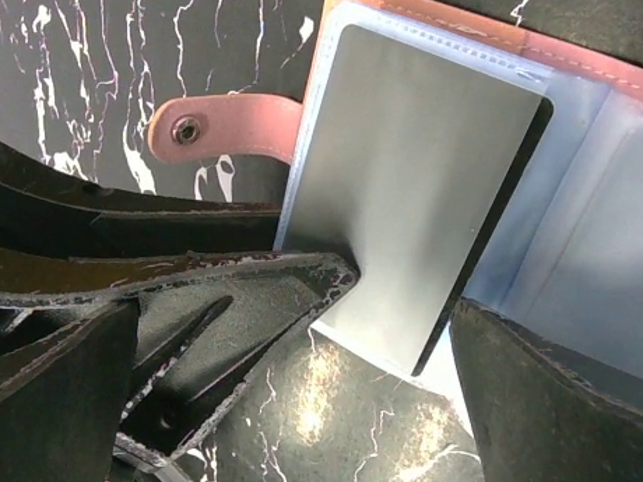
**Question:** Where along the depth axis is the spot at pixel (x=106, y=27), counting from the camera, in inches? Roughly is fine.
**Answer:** About 10 in

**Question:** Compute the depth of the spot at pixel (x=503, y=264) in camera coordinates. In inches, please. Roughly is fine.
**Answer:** About 6 in

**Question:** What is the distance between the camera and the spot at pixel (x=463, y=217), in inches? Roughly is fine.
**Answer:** About 5 in

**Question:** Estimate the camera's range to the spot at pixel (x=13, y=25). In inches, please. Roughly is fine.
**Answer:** About 12 in

